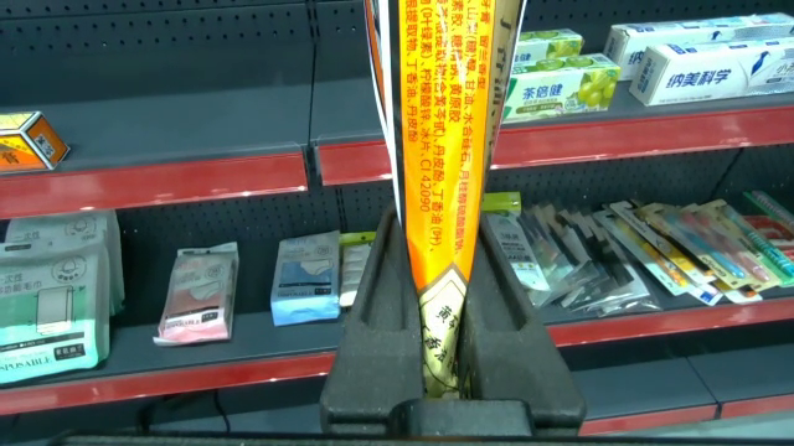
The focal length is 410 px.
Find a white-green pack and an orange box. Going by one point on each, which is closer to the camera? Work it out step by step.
White-green pack: pixel (53, 268), depth ≈ 71.7 cm
Orange box: pixel (34, 149), depth ≈ 38.7 cm
Comparison: 38.7 < 71.7
Closer to the camera: orange box
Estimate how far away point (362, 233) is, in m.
0.86
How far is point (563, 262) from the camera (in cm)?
75.7
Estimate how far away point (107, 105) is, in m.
0.50
